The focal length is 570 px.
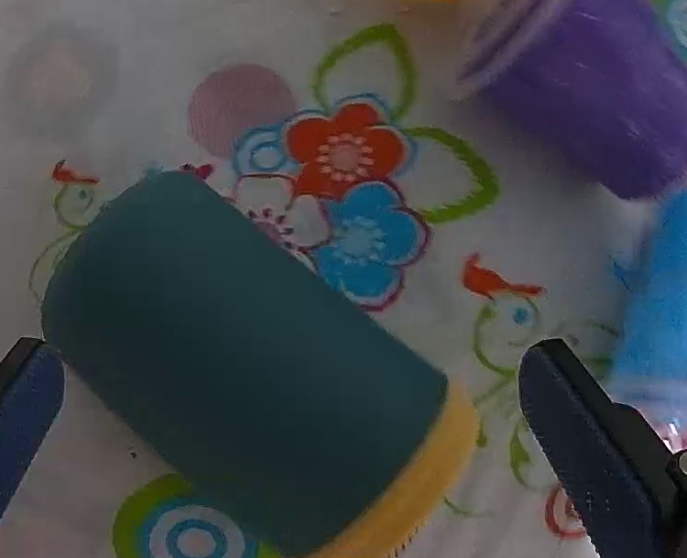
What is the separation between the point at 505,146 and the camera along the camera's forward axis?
0.632ft

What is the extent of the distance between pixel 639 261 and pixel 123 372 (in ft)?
0.598

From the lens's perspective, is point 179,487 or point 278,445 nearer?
point 278,445

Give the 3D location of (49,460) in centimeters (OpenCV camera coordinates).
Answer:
(-9.9, 6.7, 17.1)

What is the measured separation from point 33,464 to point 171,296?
99 mm

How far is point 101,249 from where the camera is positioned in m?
0.132

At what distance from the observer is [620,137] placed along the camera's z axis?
0.150 meters

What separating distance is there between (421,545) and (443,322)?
0.080 m

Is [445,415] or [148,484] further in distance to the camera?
[148,484]

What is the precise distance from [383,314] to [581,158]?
3.23 inches

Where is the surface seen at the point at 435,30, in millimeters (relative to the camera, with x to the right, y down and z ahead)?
(36, -90, 192)

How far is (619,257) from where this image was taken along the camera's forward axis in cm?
19.6

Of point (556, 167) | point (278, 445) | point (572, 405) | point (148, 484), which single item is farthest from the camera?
point (556, 167)

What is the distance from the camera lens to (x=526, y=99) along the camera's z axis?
0.149 metres

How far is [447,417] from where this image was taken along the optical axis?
134 millimetres

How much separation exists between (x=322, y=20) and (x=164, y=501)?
0.584 ft

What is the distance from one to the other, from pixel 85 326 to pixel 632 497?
0.420 ft

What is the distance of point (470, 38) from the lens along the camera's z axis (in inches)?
7.62

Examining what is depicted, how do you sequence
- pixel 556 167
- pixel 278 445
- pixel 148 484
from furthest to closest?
1. pixel 556 167
2. pixel 148 484
3. pixel 278 445

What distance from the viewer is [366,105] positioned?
7.40 inches

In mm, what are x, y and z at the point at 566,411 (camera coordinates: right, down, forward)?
(41, 26, 98)

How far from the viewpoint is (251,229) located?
147 mm
